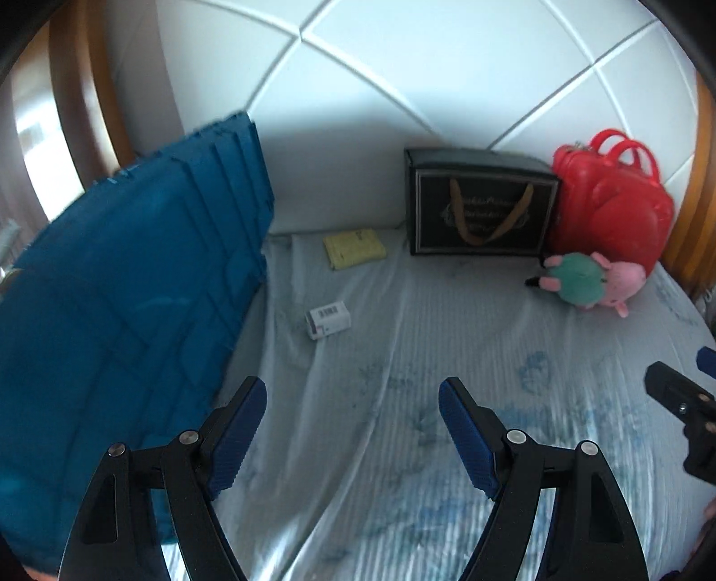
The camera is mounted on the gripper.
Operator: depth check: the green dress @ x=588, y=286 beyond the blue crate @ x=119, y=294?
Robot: yes
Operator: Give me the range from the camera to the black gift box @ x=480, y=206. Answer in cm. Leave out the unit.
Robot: 42.4
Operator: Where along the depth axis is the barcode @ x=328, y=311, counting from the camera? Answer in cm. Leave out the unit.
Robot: 39.4
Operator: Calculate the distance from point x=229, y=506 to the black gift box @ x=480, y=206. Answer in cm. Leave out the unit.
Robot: 56.3
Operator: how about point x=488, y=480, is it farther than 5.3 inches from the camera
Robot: no
